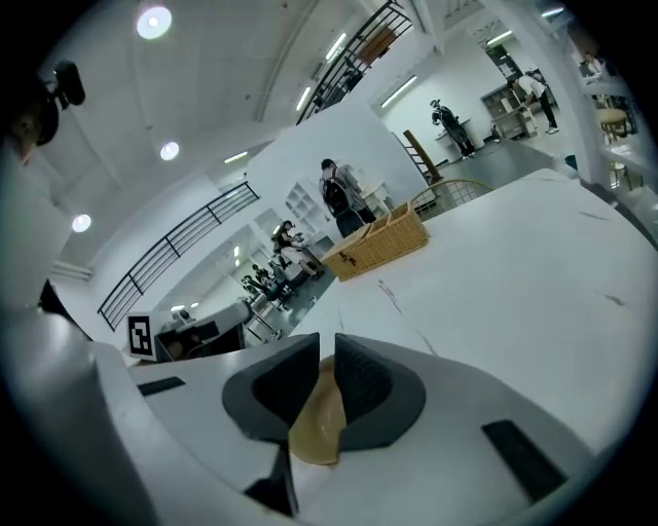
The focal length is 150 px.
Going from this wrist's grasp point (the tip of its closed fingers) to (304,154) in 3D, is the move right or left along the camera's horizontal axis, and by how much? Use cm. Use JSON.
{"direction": "left", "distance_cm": 48.3}

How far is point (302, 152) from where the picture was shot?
272.9 cm

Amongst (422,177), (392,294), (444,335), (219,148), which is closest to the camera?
(444,335)

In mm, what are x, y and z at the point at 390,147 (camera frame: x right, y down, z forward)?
(903, -1673, 1921)

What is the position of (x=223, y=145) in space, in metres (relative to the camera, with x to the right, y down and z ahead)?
(-3.861, -4.193, 4.239)

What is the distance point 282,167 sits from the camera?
10.659 feet

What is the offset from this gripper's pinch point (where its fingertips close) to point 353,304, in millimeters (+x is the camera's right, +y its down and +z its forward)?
(64, 55, 257)

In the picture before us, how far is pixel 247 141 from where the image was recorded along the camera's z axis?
15.573 ft

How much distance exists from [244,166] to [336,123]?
18.694ft

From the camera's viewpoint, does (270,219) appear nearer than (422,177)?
No

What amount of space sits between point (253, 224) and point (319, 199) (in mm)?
2507

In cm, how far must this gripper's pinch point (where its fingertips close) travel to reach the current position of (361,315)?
22.4

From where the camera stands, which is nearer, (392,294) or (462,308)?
(462,308)

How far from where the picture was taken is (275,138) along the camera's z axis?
539.8 cm

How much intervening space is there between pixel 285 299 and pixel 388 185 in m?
3.269

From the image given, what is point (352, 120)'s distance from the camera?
1913 millimetres

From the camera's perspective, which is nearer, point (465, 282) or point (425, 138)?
point (465, 282)

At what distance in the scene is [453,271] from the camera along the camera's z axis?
8.59 inches

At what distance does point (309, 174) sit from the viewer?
2984 millimetres

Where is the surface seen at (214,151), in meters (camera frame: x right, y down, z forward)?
(-4.070, -3.845, 4.068)

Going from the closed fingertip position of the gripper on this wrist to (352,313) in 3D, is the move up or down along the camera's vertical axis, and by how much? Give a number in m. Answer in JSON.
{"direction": "down", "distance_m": 0.068}

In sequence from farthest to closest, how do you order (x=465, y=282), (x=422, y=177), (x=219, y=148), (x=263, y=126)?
(x=263, y=126)
(x=219, y=148)
(x=422, y=177)
(x=465, y=282)

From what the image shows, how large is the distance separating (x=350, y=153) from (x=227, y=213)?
13.322 ft

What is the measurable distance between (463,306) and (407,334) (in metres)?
0.086

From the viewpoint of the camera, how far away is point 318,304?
502 mm

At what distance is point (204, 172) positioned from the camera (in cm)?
397.0

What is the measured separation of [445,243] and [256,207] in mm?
5266
